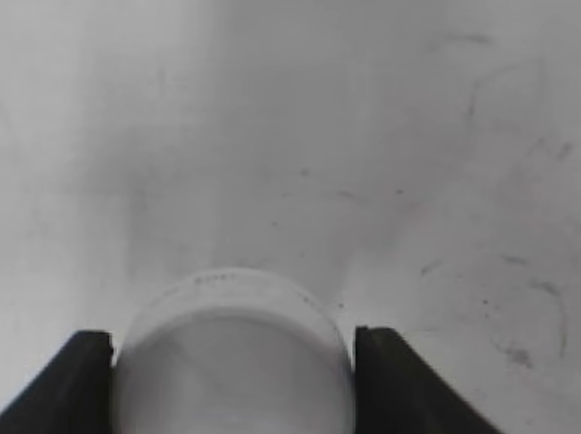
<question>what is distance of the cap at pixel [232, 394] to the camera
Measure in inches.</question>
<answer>4.4</answer>
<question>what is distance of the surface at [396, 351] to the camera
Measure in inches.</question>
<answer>4.3</answer>
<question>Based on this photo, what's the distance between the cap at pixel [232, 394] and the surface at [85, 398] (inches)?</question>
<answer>1.0</answer>
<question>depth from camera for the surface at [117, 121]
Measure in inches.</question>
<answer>5.1</answer>
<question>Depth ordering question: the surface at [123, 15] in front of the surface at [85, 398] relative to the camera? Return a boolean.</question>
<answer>false</answer>
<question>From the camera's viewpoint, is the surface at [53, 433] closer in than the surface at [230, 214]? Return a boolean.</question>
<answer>true</answer>
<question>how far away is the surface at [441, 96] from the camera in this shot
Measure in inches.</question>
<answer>5.2</answer>
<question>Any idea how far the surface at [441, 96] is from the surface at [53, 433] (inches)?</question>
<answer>3.4</answer>
